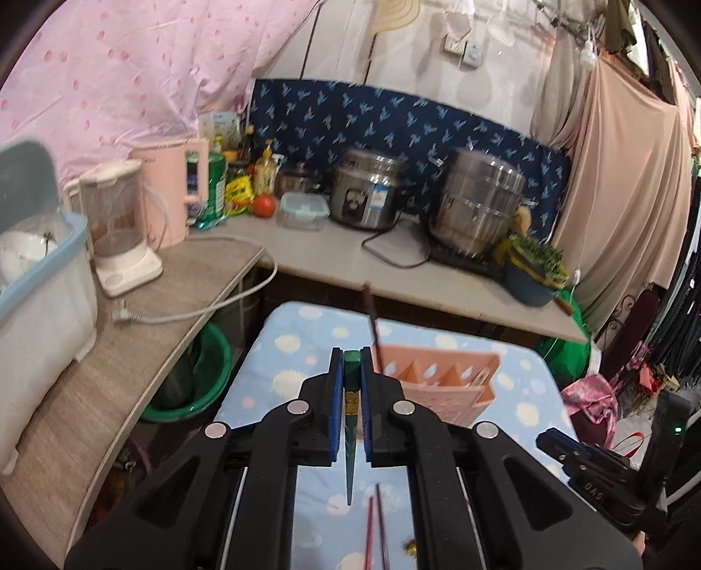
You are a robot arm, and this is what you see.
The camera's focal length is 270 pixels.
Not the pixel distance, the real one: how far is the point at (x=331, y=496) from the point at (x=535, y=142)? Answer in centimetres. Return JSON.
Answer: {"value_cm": 134.3}
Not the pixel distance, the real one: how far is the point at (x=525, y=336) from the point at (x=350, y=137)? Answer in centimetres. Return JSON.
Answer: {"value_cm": 101.2}
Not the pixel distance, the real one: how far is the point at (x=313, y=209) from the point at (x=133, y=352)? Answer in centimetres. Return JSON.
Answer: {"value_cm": 63.3}
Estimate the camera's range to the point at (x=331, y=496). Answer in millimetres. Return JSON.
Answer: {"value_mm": 261}
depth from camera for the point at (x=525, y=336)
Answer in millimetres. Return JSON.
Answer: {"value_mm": 790}
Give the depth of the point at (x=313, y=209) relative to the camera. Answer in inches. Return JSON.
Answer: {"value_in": 31.2}
